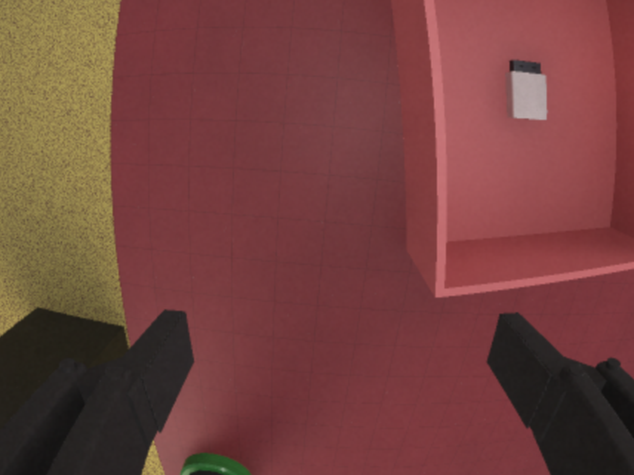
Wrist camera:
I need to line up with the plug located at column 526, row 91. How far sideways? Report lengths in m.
right: 0.148 meters
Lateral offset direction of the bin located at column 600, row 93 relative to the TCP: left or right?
right
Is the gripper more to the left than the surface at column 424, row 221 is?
yes
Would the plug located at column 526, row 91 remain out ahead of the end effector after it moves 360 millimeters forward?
no
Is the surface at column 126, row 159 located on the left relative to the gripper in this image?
yes
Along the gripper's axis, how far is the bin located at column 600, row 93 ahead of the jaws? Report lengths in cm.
16.6 centimeters
